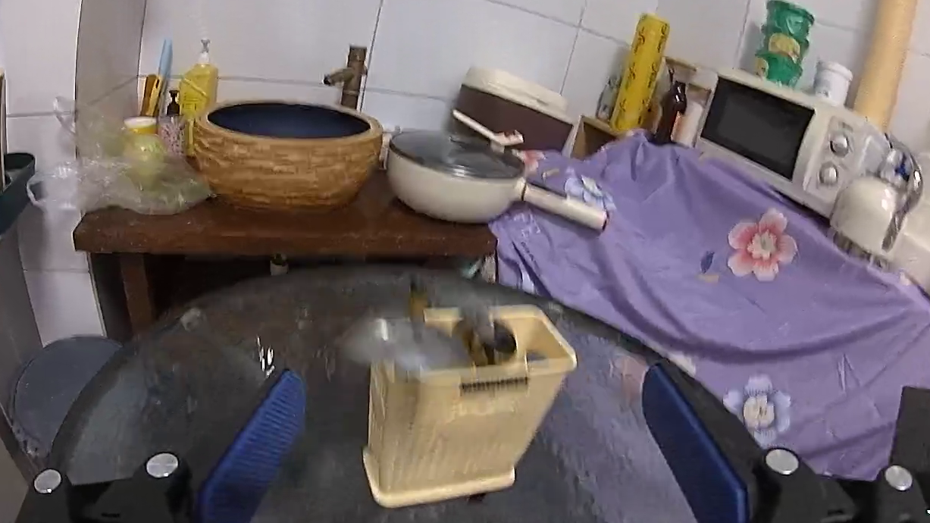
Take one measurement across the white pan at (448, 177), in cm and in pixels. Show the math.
Real size ≈ 44.3 cm
Opposite edges: (386, 164), (603, 210)
Apparent size = √((603 - 386)² + (210 - 164)²) = 222 px
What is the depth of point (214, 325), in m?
0.495
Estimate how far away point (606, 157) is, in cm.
126.2
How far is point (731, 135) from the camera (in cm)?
106.1
